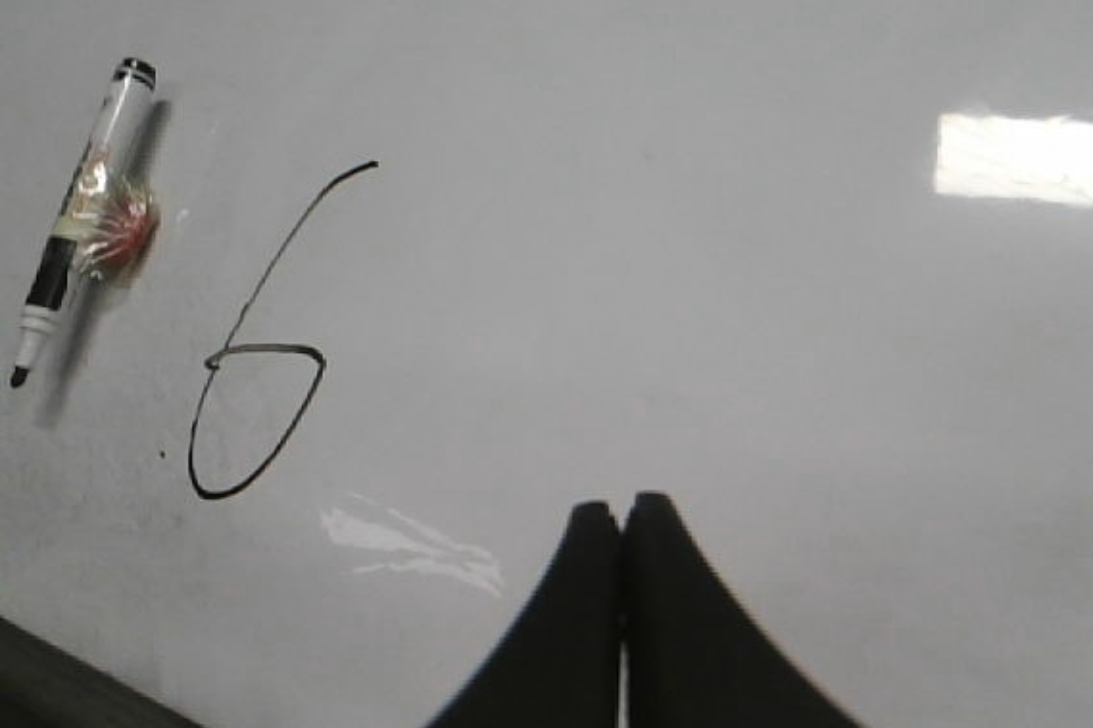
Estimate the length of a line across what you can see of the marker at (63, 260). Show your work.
True size: about 14.2 cm
Edges: (13, 387), (143, 62)
Size in the image = sqrt((143 - 13)^2 + (387 - 62)^2) = 350 px
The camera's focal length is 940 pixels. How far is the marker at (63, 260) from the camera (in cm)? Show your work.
Depth = focal length * true size / size in the image = 940 * 14.2 / 350 = 38.1 cm
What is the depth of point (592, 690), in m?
0.074
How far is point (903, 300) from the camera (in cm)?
25.0
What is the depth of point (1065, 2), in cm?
25.6
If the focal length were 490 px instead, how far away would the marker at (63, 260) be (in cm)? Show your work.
Depth = focal length * true size / size in the image = 490 * 14.2 / 350 = 19.9 cm
